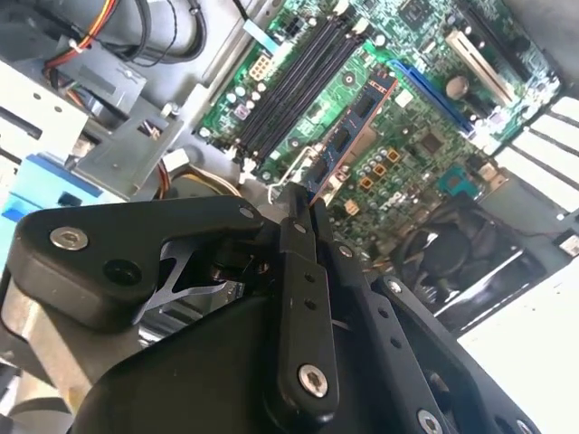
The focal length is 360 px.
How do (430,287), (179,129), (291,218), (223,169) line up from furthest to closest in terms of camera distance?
(223,169) > (179,129) > (430,287) > (291,218)

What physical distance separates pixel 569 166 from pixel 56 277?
1.144 feet

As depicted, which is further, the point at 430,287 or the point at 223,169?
the point at 223,169

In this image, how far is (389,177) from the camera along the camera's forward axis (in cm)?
36.4

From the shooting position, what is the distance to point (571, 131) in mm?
301

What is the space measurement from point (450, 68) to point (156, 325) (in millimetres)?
321

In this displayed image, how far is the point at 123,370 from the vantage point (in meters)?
0.057

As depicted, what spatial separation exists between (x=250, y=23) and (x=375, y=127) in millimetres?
143

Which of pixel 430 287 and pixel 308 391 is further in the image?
pixel 430 287

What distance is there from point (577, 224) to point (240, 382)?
0.937ft

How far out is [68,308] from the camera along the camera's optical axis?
0.065 m

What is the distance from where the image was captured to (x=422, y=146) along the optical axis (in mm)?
348

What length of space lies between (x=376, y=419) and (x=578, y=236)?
251 mm

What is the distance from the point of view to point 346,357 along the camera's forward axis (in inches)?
3.11

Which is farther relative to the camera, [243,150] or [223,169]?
[223,169]

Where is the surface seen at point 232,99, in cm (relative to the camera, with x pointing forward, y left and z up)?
(30.8, 4.9, 10.1)

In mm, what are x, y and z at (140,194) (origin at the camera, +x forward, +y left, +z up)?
(291, 121, 18)

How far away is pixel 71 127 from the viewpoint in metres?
0.179

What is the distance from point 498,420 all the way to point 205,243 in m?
0.079

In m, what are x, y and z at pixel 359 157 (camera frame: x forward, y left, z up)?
(0.350, -0.069, 0.057)

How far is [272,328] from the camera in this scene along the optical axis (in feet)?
0.246

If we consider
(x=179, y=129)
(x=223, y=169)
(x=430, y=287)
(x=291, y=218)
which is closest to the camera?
(x=291, y=218)

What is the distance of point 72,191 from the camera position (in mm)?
188
